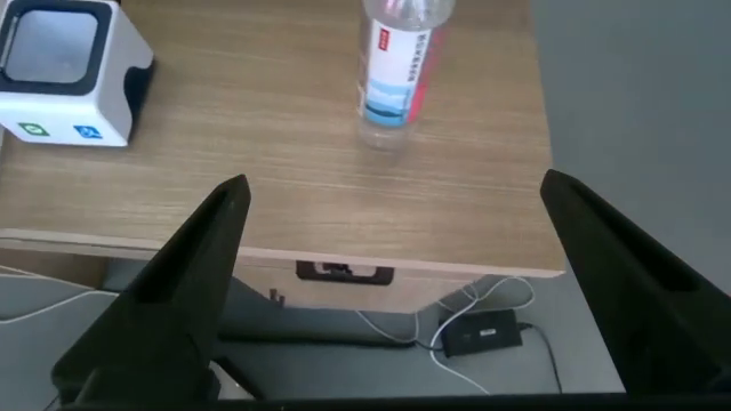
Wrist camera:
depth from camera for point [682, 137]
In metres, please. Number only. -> 1.307
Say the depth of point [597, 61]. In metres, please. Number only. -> 1.425
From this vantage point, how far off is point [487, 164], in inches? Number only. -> 14.7
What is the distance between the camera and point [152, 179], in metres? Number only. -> 0.338
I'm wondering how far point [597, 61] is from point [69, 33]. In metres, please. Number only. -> 1.646
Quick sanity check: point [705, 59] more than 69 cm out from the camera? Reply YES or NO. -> YES
